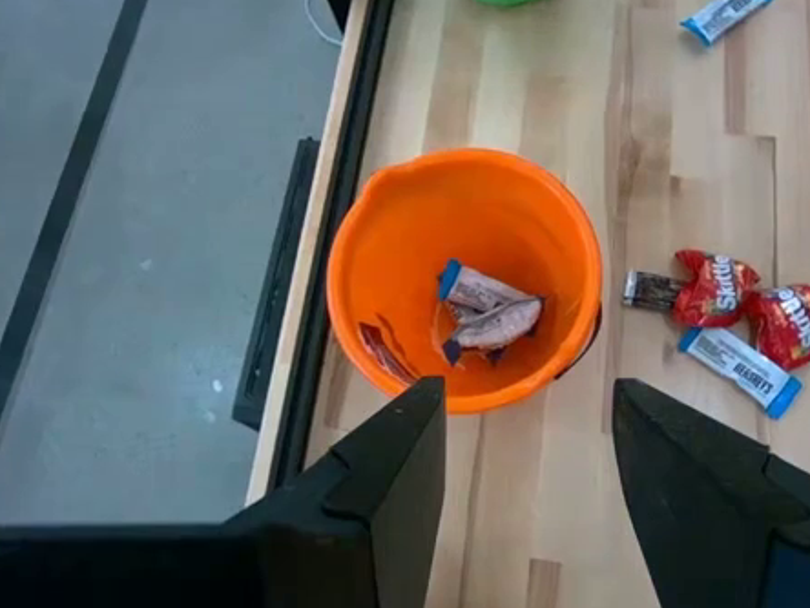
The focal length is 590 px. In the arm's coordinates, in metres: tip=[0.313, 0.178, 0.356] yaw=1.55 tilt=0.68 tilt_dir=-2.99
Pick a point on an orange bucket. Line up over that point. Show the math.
Orange bucket: pixel (519, 212)
Spot straight below the gripper: (556, 471)
Error right in the picture ≈ -0.017 m
Error up in the picture ≈ 0.168 m
Picture right, in the arm's axes = (cos(yaw), sin(yaw)) = (cos(1.55), sin(1.55)) = (0.021, 1.000)
Picture up, in the arm's axes = (-sin(yaw), cos(yaw)) = (-1.000, 0.021)
Move = error right × picture right + error up × picture up = -0.017 × (0.021, 1.000) + 0.168 × (-1.000, 0.021) = (-0.168, -0.013) m
Target = tip + move = (0.313, 0.178) + (-0.168, -0.013) = (0.145, 0.165) m
Length of the move = √((-0.168)² + (-0.013)²) = 0.169 m
Already lined up (within 0.02 m)? 0.169 ≥ 0.02, so no
